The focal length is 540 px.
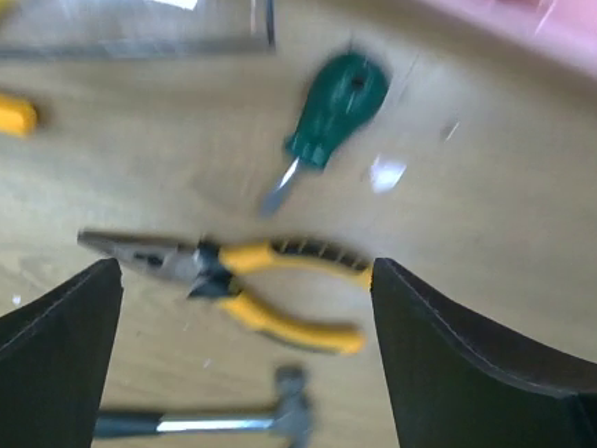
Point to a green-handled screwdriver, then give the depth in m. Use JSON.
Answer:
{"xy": [335, 109], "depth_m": 0.248}

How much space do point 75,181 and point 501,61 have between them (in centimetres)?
23.0

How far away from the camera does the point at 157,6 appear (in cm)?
26.4

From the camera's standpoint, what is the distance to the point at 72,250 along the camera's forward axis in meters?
0.296

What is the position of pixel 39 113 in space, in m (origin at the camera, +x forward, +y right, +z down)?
(0.277, -0.138, -0.059)

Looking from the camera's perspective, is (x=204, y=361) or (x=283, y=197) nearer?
(x=283, y=197)

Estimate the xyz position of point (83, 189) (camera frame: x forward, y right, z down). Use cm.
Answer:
(28.7, -11.7, -1.9)

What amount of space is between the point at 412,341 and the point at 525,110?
0.675 feet

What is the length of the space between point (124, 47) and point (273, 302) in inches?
6.20

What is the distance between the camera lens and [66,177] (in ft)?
0.937

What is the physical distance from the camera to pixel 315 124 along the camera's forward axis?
25.3 cm

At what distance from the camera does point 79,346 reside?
116 millimetres

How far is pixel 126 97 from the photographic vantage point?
27.6cm

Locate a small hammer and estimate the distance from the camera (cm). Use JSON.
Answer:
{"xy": [237, 423], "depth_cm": 31.3}

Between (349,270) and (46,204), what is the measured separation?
0.559 ft

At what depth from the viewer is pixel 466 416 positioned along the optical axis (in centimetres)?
8.5

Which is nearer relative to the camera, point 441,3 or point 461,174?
point 441,3

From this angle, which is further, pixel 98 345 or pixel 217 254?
pixel 217 254

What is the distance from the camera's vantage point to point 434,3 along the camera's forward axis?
26.5cm
